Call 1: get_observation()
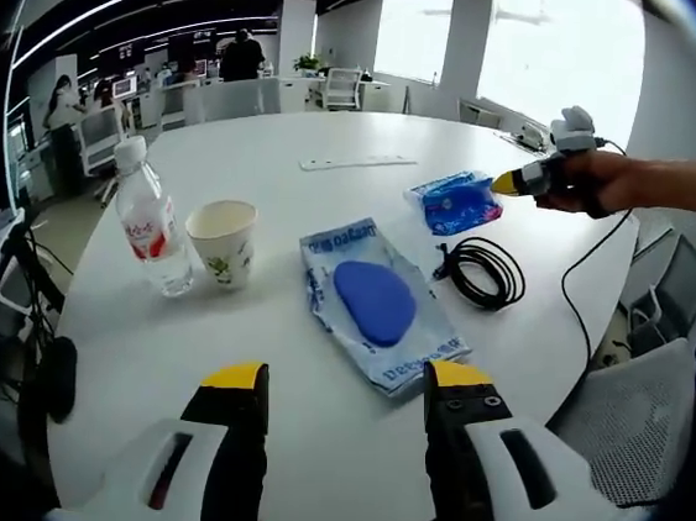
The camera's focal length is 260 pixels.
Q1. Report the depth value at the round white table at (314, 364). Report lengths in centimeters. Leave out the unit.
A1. 21.9

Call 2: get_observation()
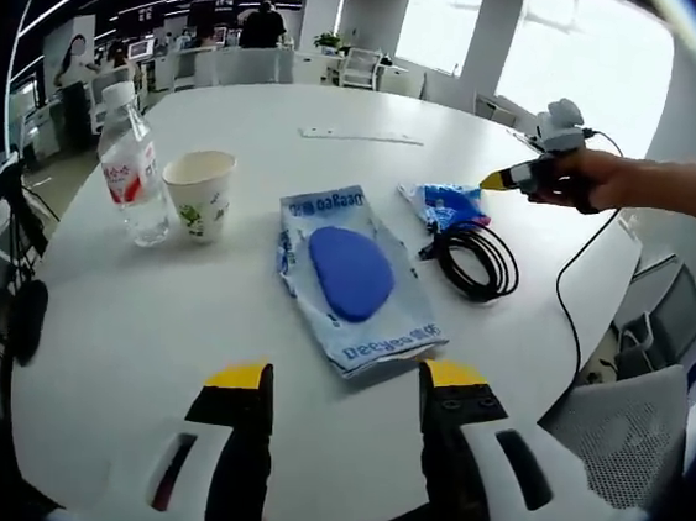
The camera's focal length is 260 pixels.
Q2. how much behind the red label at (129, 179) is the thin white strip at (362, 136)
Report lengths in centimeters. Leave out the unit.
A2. 35.8

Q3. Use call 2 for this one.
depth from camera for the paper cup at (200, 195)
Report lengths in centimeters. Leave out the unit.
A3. 20.0

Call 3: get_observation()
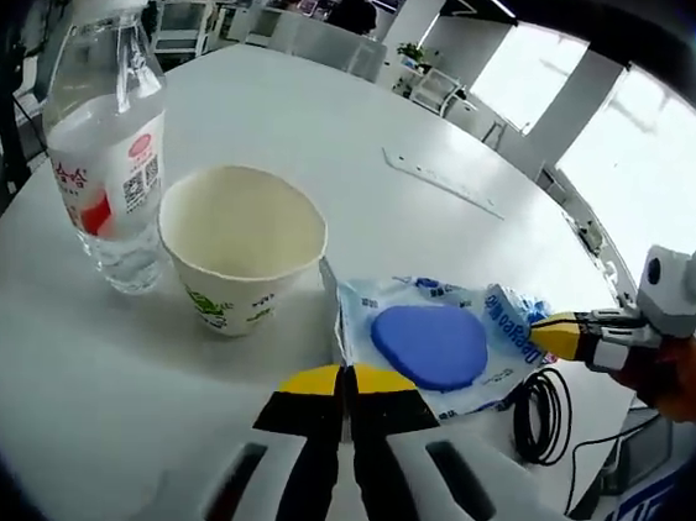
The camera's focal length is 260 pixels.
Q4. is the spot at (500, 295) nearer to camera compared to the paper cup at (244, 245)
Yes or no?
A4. No.

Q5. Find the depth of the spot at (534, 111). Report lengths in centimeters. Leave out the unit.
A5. 228.2

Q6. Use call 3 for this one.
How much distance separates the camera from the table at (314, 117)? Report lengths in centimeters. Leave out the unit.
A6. 37.4

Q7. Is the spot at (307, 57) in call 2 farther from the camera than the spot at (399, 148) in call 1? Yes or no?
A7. Yes.

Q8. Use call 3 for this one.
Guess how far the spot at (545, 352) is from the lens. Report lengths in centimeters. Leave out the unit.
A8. 17.1

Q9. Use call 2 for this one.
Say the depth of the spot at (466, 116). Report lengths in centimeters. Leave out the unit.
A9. 108.7

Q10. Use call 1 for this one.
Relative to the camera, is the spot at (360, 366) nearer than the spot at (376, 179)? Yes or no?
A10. Yes.

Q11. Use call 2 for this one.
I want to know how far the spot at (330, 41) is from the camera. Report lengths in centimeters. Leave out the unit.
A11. 259.1

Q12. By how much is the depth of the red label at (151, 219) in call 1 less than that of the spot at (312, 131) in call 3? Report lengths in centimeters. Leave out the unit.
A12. 16.1

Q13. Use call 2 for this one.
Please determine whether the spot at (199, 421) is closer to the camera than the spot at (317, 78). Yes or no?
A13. Yes.

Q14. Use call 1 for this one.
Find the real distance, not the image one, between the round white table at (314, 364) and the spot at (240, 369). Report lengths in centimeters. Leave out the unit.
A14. 13.2

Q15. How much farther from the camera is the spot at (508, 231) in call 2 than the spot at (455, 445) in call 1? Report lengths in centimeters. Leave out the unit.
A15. 32.4

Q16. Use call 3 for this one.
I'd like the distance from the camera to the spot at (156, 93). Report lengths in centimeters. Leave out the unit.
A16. 6.6

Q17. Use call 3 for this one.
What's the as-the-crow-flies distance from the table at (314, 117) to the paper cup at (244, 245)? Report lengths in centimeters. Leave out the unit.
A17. 32.1

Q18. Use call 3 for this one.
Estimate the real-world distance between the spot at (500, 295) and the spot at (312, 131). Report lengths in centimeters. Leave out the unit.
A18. 32.1

